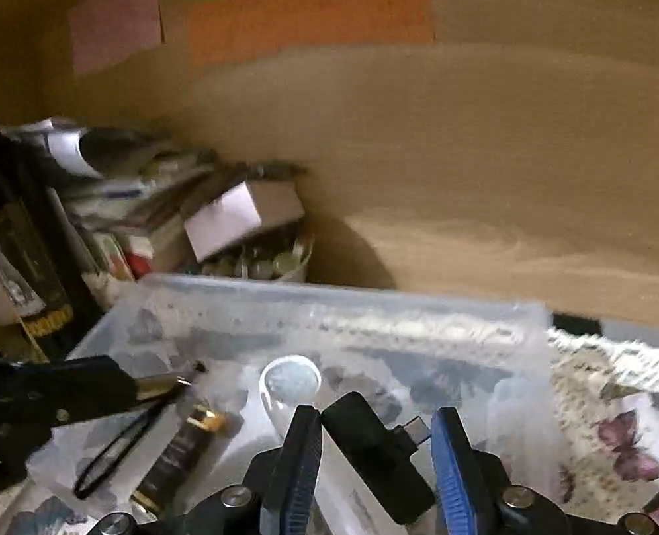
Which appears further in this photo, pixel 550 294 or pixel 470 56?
pixel 550 294

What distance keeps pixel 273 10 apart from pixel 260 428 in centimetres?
30.1

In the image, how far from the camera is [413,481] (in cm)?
10.4

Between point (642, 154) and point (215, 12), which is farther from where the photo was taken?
point (215, 12)

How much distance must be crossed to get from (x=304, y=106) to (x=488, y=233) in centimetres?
17.7

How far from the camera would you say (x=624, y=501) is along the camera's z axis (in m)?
0.15

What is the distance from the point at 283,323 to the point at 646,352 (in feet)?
0.88

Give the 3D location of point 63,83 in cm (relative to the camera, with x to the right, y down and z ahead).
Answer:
(-32.4, -23.1, 37.9)

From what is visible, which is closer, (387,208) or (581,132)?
(581,132)

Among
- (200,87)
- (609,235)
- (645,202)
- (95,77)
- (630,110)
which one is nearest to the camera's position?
(630,110)

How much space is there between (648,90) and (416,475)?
27.9 centimetres

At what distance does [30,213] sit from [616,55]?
1.430 ft

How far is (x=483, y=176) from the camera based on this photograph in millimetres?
284

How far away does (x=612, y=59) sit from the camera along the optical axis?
0.646 feet

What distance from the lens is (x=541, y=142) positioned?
0.827 feet

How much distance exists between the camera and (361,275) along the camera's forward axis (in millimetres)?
370

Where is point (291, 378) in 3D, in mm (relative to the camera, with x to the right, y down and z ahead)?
(-22, 61, 221)

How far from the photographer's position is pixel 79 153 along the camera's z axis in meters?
0.26

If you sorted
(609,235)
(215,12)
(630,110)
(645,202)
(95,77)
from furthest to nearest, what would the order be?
(95,77) → (215,12) → (609,235) → (645,202) → (630,110)

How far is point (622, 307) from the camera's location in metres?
0.28

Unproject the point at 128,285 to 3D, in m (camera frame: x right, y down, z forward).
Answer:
(-0.171, 0.010, 0.317)

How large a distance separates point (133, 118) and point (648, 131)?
45.7 centimetres

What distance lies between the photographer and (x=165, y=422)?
0.25 metres
